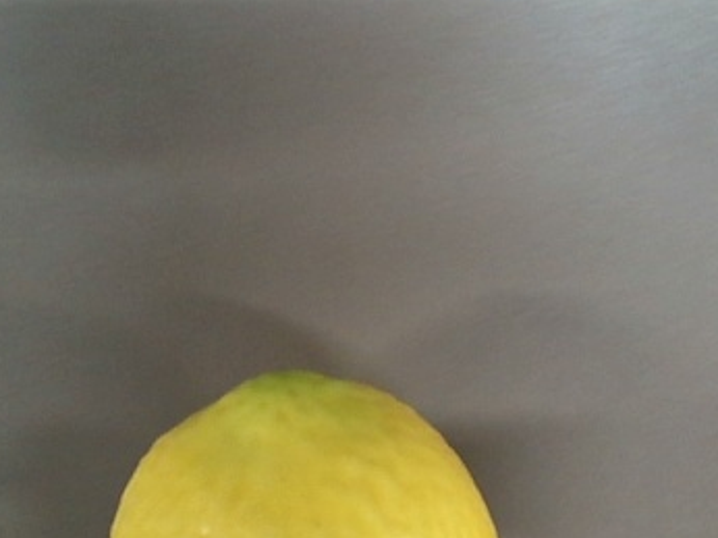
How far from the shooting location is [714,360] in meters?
0.167

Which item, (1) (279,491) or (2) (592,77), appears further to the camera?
(2) (592,77)

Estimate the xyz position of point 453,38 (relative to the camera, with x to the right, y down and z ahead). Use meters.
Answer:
(0.017, -0.042, 0.150)

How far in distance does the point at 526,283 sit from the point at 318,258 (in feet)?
0.140

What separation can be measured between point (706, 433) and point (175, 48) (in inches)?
5.37

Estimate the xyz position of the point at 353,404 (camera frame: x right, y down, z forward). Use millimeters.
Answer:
(-1, 22, 129)

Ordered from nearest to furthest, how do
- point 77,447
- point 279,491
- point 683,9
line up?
1. point 279,491
2. point 683,9
3. point 77,447

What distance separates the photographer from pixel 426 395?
17.3cm

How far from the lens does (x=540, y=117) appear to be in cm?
15.4

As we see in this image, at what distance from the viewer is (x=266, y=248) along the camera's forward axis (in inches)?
6.46

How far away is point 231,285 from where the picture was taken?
0.548ft

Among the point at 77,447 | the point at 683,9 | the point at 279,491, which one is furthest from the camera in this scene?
the point at 77,447

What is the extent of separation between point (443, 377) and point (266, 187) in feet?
0.179

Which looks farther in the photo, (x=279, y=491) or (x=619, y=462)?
(x=619, y=462)

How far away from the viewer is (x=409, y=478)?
120 millimetres

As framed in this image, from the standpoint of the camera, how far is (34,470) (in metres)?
0.183

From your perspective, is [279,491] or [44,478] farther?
[44,478]

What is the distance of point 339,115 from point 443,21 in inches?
1.01

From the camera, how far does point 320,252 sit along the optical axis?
16.4 cm

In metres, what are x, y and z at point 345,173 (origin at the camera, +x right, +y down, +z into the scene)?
(-0.003, -0.018, 0.158)

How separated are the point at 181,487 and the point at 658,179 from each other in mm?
106

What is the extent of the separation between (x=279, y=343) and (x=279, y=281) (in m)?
0.014

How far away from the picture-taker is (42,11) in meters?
0.154
